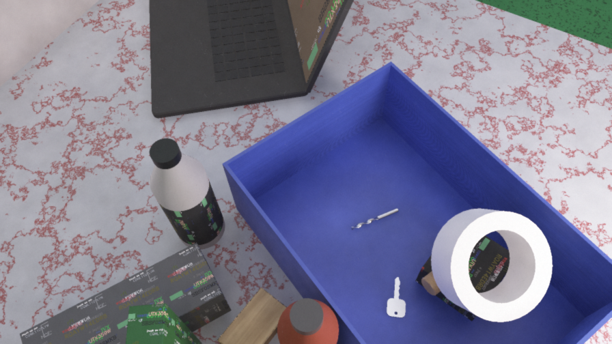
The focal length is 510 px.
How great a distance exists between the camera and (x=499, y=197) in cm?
62.6

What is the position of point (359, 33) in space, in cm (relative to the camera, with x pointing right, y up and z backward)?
(9.0, 23.4, -86.5)

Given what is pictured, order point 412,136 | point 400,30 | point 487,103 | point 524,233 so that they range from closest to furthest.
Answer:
point 524,233 < point 412,136 < point 487,103 < point 400,30

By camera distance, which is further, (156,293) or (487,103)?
(487,103)

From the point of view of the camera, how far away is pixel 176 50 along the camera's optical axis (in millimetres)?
840

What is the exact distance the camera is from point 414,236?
0.671 metres

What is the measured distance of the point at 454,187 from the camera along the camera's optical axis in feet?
2.302

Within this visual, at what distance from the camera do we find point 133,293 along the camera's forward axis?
0.575 metres

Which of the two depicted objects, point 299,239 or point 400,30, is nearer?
point 299,239

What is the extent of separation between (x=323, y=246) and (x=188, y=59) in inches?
15.16

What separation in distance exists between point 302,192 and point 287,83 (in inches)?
7.43

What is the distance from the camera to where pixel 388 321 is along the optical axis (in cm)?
61.7

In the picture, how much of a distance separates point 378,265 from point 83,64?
1.902 ft

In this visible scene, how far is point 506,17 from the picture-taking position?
87.4 centimetres

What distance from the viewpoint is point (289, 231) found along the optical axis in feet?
2.230

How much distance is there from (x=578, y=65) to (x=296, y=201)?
1.661ft

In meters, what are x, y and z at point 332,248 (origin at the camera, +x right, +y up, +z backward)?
(0.035, -0.099, -0.666)
